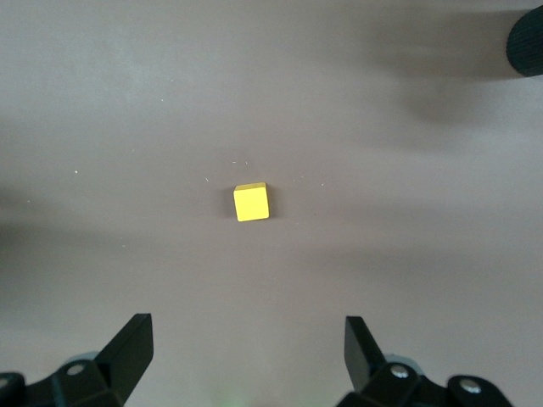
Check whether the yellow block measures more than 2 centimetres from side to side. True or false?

true

